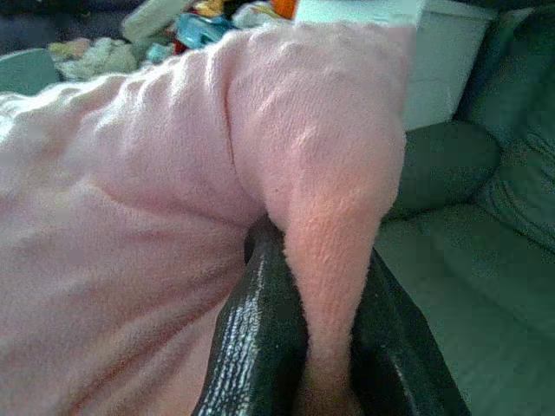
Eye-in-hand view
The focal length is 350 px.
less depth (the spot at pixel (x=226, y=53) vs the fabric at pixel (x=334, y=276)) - The fabric at pixel (x=334, y=276)
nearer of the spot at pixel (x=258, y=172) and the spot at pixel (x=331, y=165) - The spot at pixel (x=331, y=165)
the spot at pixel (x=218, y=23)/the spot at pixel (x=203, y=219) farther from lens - The spot at pixel (x=218, y=23)
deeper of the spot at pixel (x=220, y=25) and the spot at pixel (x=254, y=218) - The spot at pixel (x=220, y=25)
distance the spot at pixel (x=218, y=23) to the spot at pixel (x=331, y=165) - 111.8 centimeters
